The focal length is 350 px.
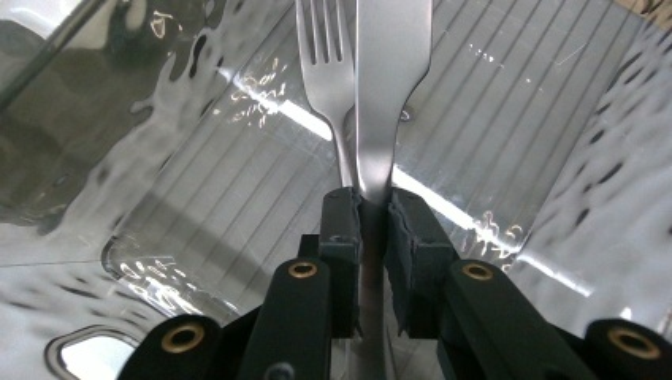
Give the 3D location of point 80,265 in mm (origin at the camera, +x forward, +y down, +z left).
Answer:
(141, 31, 106)

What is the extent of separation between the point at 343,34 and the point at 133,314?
149 millimetres

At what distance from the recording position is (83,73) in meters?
0.09

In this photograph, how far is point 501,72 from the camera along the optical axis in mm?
161

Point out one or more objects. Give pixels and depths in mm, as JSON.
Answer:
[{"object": "fork", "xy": [325, 64], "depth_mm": 154}, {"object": "metal utensil handle", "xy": [389, 72], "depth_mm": 88}]

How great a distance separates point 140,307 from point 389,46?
13.6 cm

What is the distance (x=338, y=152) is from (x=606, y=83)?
0.433ft

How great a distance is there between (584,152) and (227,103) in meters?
0.16

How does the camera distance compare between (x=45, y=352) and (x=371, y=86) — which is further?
(x=45, y=352)

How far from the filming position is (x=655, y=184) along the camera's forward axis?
101mm

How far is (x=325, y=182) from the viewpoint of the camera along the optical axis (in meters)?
0.15

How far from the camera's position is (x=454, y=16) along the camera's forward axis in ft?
0.54

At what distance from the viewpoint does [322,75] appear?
0.15 m

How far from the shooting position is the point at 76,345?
0.14 meters

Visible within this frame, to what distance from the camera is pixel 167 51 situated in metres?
0.11

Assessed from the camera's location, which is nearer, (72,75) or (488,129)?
(72,75)

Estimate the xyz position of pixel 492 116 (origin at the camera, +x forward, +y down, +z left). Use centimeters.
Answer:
(15.7, -3.4, -7.2)

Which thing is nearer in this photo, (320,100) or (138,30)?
(138,30)
